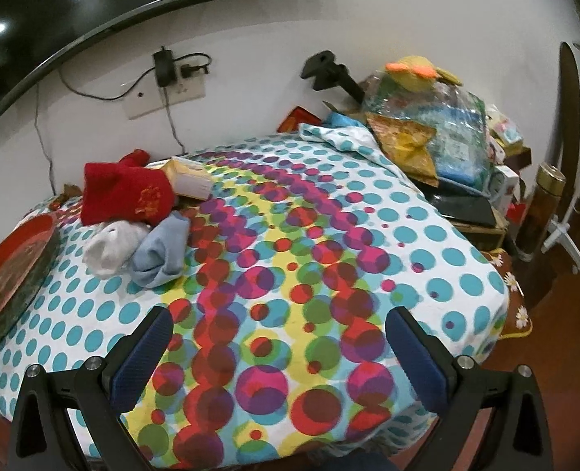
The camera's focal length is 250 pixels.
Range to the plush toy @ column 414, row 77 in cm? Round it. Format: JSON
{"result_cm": 36}

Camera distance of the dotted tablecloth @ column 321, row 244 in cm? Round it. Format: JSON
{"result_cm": 23}

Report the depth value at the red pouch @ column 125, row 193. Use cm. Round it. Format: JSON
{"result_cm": 20}

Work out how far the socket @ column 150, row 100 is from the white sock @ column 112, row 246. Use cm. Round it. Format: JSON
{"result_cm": 39}

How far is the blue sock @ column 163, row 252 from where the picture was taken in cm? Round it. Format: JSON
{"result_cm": 20}

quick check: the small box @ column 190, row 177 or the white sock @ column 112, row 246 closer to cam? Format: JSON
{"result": "white sock"}

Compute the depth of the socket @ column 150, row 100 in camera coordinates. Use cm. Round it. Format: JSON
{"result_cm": 40}

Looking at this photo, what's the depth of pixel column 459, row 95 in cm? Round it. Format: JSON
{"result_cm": 35}

